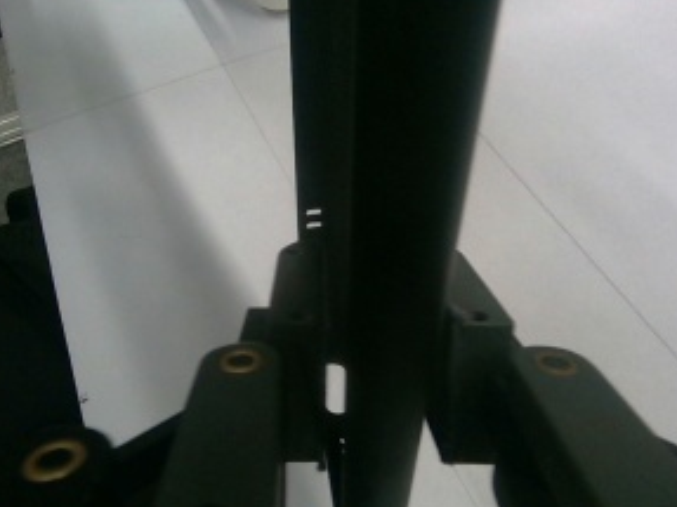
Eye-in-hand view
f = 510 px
Do you think pixel (140,22) or pixel (520,505) is closer to the camera?
pixel (520,505)
Given pixel (390,352) and pixel (508,246), return the one closer to the camera.
pixel (390,352)
the camera and pixel (171,62) less than 20 centimetres apart? Return a boolean.
false
Which one is more in the foreground, pixel (529,496) or pixel (204,12)?
pixel (529,496)
Distance of the plate at (392,116) from the lens?
~5.0 centimetres
how far the plate at (392,116) from pixel (390,352)
~3.2 centimetres
What is the Euclidean distance between pixel (140,22) and pixel (204,12)?
~3.8 centimetres
